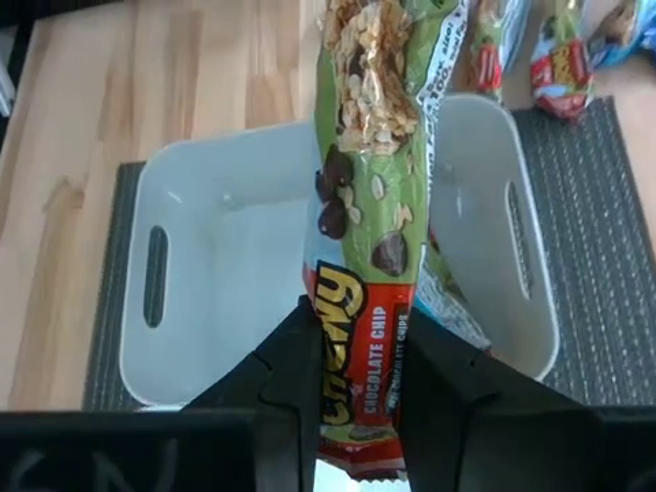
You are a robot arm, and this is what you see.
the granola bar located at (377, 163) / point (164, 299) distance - 0.196 metres
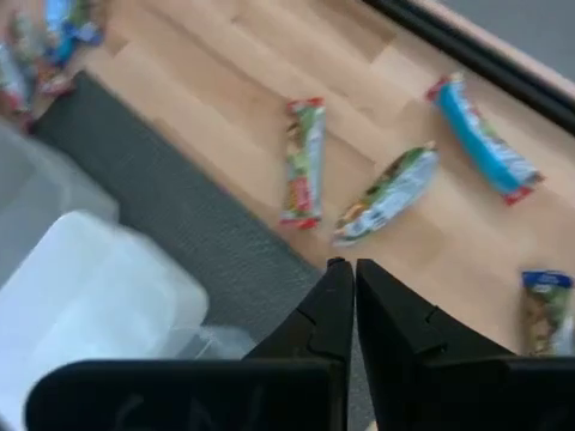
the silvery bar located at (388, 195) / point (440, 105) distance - 0.097 metres
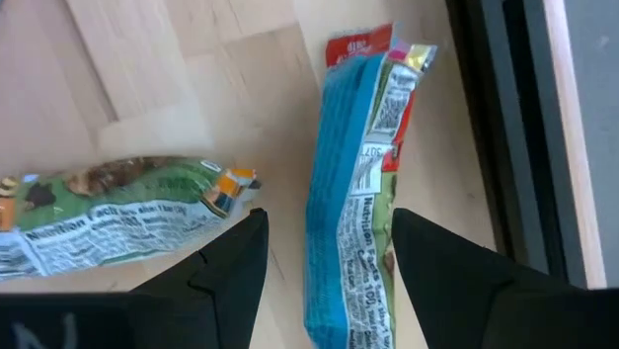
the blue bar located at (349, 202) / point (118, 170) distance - 0.076 metres
